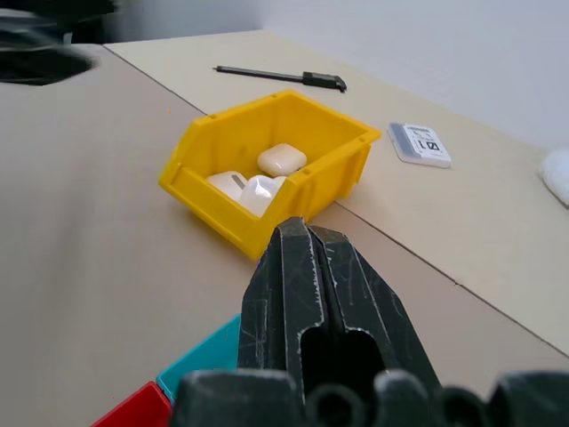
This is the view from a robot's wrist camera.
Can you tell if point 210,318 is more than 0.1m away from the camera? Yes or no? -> yes
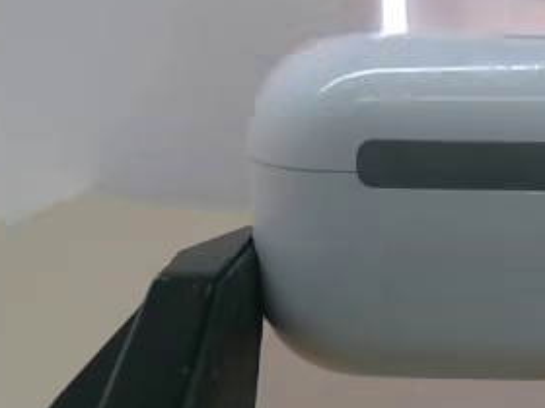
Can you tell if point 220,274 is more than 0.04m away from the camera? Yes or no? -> yes
